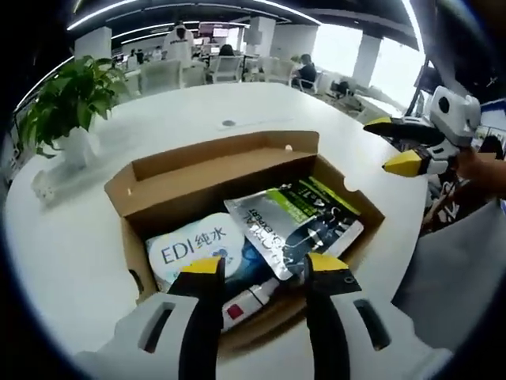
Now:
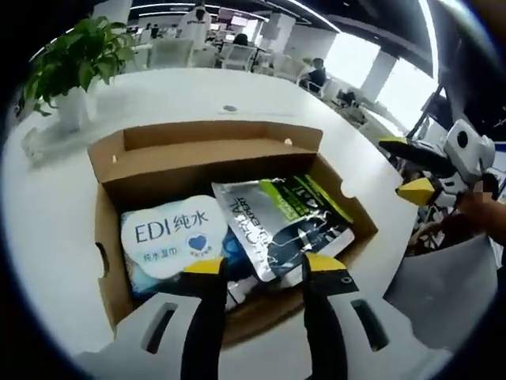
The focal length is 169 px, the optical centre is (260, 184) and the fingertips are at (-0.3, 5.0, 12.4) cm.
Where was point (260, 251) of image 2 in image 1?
[276, 254]
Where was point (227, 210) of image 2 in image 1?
[241, 223]
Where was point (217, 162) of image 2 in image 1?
[225, 181]
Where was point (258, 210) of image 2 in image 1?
[269, 218]
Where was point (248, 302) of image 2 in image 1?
[272, 302]
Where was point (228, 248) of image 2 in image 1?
[247, 256]
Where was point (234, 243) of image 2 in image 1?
[252, 251]
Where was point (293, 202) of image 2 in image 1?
[301, 205]
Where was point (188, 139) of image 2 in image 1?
[194, 161]
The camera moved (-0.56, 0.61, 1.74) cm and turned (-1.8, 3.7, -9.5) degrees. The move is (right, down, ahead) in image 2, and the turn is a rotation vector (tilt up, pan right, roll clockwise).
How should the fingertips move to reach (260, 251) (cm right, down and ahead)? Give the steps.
Same point in image 1: (276, 254)
Lens distortion: small
With the camera's turn undone = (276, 254) rotated by (1.8, -3.7, 9.5) degrees = (254, 249)
Disparity in x = 254 − 260 = -6 px, too small to triangulate
Estimated depth ≈ 14.1 cm
Right of the camera ≈ 0.0 cm
Down from the camera ≈ 5.9 cm
Offset = (right, down, depth) − fingertips = (0.0, 5.9, 14.1) − (-0.3, 5.0, 12.4) = (0.3, 0.9, 1.7) cm
Would the fingertips close on that exact spot? no
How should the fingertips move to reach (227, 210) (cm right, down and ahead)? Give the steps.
Same point in image 1: (241, 223)
Lens distortion: small
With the camera's turn undone = (241, 223) rotated by (1.8, -3.7, 9.5) degrees = (224, 213)
Disparity in x = 224 − 227 = -3 px, too small to triangulate
Estimated depth ≈ 16.4 cm
Right of the camera ≈ -3.3 cm
Down from the camera ≈ 2.7 cm
Offset = (right, down, depth) − fingertips = (-3.3, 2.7, 16.4) − (-0.3, 5.0, 12.4) = (-3.0, -2.3, 4.0) cm
Would the fingertips close on that exact spot? no
